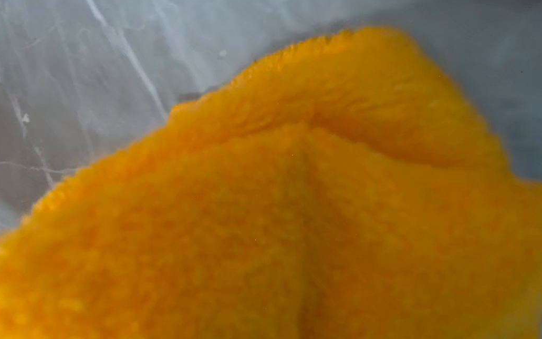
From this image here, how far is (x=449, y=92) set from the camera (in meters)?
0.099

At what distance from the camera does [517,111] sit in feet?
0.334

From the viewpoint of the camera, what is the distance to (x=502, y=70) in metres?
0.102

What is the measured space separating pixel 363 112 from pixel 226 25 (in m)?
0.070

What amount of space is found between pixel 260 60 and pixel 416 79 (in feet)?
0.177

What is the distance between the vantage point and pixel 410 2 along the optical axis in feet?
0.360

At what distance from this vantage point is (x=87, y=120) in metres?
0.182

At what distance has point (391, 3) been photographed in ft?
0.366

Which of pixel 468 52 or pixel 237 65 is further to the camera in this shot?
pixel 237 65

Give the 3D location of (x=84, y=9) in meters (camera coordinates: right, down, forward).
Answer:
(-0.093, -0.074, 0.172)

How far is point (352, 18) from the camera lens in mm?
116

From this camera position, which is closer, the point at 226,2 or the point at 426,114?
the point at 426,114

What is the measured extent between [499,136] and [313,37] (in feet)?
0.194

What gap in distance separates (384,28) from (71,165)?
0.569ft

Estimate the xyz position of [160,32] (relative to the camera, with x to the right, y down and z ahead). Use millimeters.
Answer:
(-48, -54, 151)

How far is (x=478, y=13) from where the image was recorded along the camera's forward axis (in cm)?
10.3

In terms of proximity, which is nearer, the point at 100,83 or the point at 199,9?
the point at 199,9
